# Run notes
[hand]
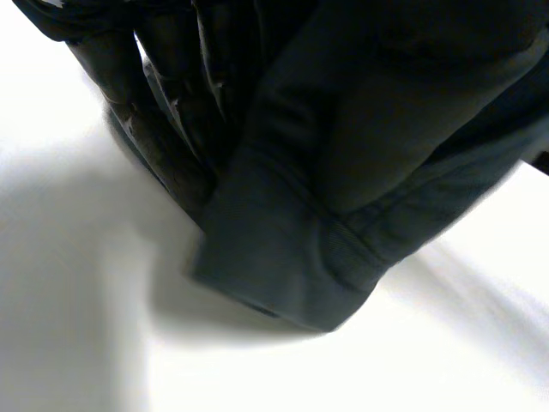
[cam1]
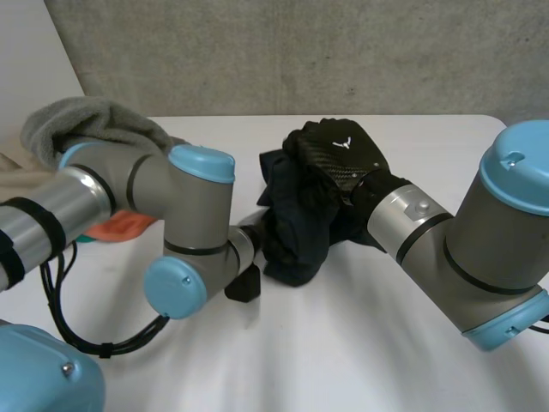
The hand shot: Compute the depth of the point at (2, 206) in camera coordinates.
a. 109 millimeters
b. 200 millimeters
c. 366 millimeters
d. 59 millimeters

b

